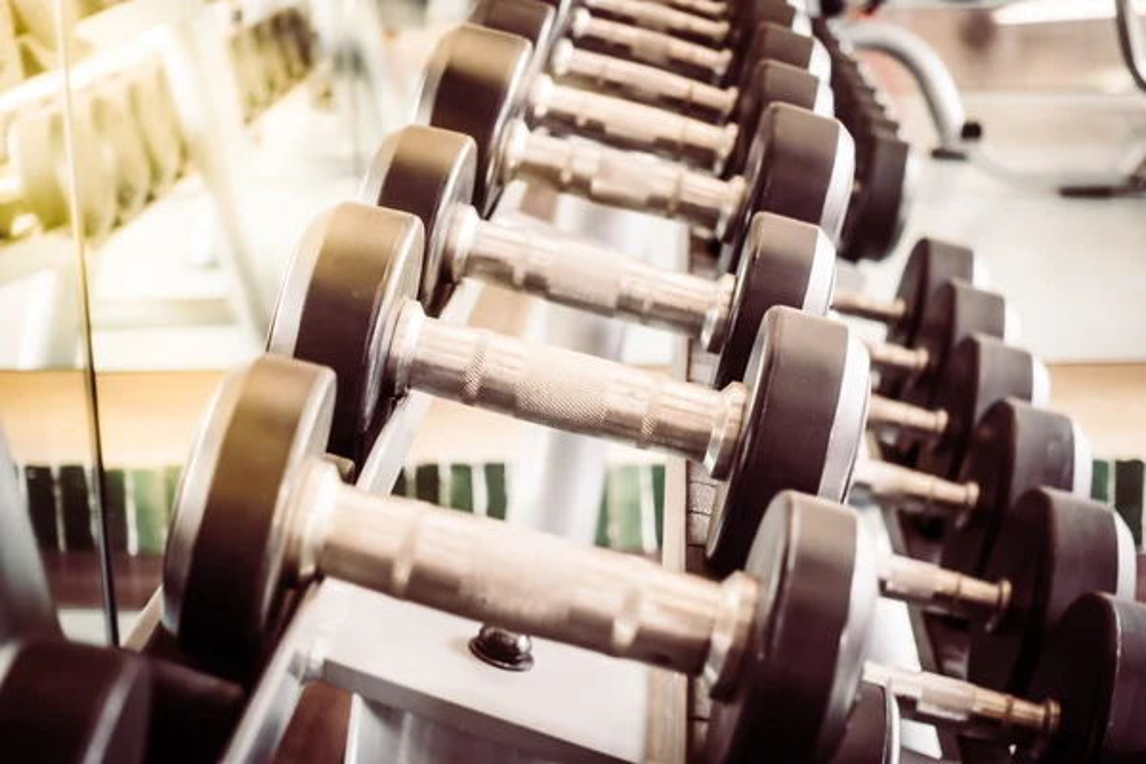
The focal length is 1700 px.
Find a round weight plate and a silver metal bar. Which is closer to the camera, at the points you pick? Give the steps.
Round weight plate: pixel (239, 509), depth: about 53.6 cm
Silver metal bar: pixel (566, 388), depth: about 63.6 cm
Depths: 53.6 < 63.6
Closer: round weight plate
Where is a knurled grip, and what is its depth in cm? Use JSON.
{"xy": [524, 579], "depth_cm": 55.4}
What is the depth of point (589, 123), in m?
0.889
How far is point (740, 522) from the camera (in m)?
0.617
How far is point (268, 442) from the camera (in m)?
0.543
